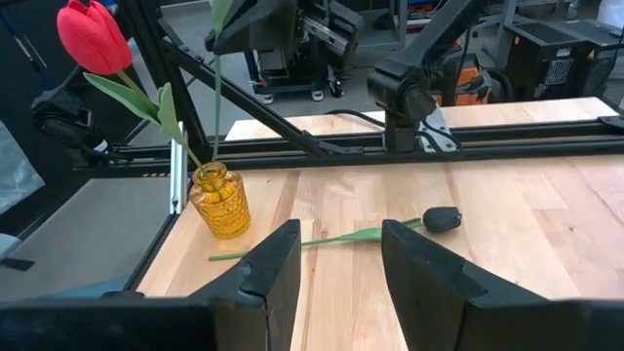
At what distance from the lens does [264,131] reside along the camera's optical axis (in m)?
0.67

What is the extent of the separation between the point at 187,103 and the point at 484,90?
159.3 centimetres

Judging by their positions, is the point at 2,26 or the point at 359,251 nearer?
the point at 359,251

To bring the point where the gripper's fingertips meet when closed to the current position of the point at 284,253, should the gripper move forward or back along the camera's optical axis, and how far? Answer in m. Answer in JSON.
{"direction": "back", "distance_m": 0.033}

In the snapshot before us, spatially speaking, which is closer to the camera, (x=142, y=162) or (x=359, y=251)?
(x=359, y=251)

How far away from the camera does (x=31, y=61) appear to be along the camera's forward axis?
1837mm

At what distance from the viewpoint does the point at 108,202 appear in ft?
6.34

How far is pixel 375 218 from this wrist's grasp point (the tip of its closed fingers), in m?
0.34

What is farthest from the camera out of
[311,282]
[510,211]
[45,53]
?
[45,53]

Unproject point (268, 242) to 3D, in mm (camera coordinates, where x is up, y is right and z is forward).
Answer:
(-17, -12, 84)

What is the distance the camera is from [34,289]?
1.47 metres

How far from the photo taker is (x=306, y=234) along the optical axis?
44.0 cm

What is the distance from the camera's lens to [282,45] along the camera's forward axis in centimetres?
29.9

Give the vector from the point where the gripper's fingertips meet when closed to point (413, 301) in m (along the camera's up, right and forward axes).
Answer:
(-0.013, 0.015, -0.030)

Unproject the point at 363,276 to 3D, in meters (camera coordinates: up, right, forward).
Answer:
(-0.118, 0.059, 0.376)

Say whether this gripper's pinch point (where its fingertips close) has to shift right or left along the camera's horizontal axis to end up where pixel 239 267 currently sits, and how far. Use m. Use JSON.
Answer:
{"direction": "left", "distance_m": 0.027}

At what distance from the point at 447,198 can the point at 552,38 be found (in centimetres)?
187.5

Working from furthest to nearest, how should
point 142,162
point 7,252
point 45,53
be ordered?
point 45,53 → point 7,252 → point 142,162

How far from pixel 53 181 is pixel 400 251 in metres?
2.47

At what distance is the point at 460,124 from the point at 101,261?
5.614 feet

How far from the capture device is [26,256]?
1.65 metres

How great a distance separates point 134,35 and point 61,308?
1.671 feet

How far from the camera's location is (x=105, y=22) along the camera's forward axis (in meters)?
0.21

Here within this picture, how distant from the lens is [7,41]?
5.665ft

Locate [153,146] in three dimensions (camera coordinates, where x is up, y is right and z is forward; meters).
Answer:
(0.064, -0.336, 0.657)

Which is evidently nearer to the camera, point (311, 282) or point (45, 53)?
point (311, 282)

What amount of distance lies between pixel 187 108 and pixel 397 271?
503 mm
